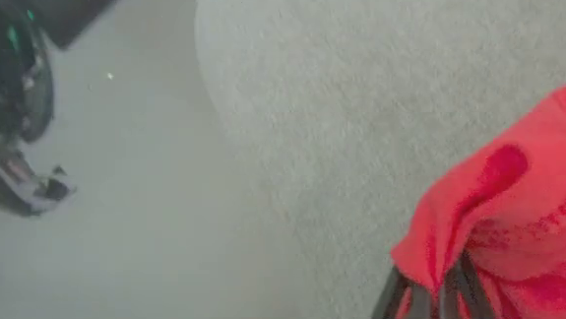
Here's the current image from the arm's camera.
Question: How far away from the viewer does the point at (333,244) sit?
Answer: 0.218 m.

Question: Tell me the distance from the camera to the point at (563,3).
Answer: 0.205 m.

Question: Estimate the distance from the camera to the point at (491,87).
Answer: 0.204 m.

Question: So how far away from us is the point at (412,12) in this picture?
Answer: 0.254 m.

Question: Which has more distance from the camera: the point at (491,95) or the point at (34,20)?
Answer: The point at (491,95).

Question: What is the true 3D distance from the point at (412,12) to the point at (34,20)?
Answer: 0.187 m.

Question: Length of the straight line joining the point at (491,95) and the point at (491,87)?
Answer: 0.005 m.

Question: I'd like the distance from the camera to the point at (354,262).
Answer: 0.206 m.

